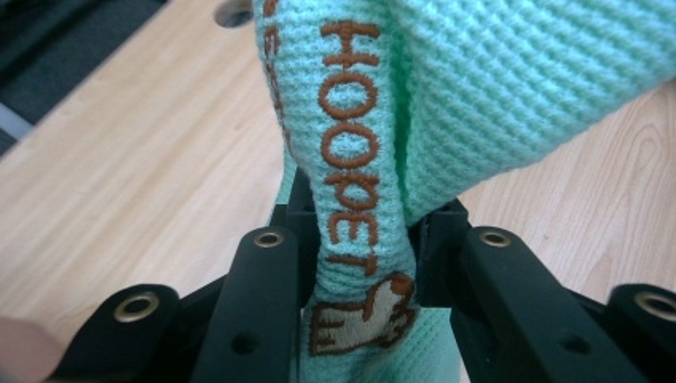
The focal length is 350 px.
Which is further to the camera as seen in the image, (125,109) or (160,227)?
(125,109)

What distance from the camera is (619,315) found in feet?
0.197

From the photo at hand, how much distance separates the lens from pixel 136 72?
1.138 ft

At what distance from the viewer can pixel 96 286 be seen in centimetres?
25.6

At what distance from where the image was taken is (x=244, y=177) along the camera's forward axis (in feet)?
0.927

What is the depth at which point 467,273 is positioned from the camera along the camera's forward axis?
0.239 feet

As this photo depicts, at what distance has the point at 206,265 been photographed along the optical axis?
10.01 inches

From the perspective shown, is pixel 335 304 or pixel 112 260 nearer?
pixel 335 304

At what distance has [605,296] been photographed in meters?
0.219

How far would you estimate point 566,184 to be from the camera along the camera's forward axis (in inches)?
9.97

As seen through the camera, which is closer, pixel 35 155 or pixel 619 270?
pixel 619 270

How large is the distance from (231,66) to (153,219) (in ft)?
0.538

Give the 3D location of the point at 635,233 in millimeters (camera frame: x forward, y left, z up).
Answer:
(234, -204, -29)

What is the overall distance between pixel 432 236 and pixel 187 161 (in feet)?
0.865

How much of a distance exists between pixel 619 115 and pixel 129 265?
1.313 feet

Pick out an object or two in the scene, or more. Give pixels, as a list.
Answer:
- garment (479, 88)

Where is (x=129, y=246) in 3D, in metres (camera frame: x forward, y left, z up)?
(0.267, 0.160, -0.043)

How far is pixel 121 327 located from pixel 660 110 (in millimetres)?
373
